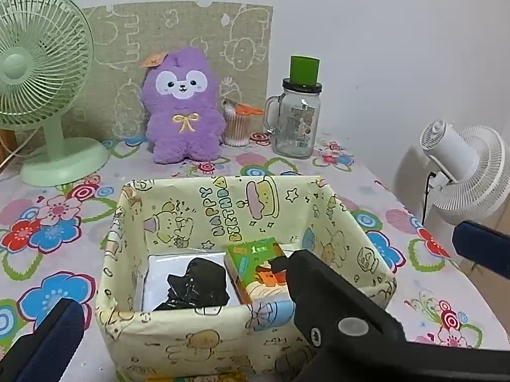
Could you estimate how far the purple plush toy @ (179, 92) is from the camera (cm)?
50.5 cm

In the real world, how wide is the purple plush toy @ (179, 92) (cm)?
11.9 cm

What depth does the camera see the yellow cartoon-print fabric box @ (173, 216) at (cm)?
29.9 cm

